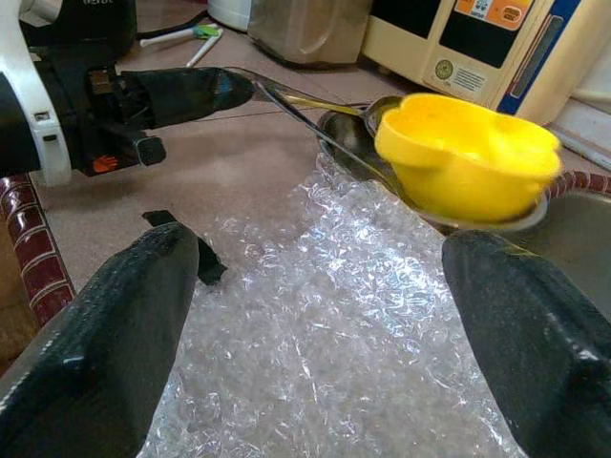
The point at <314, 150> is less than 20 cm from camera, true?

no

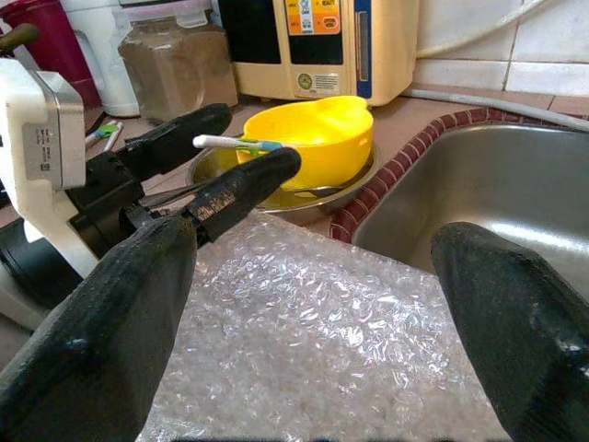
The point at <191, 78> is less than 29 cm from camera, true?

no

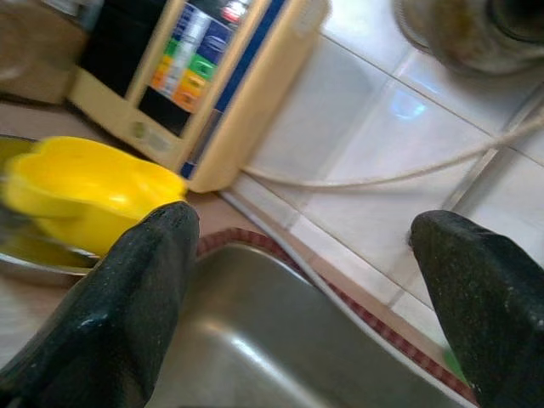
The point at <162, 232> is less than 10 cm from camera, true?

yes

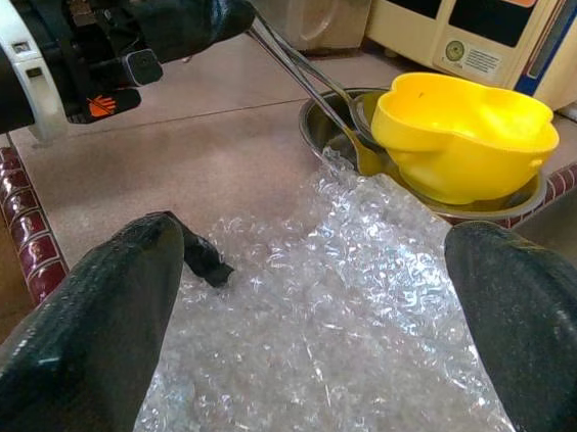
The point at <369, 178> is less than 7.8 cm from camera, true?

no

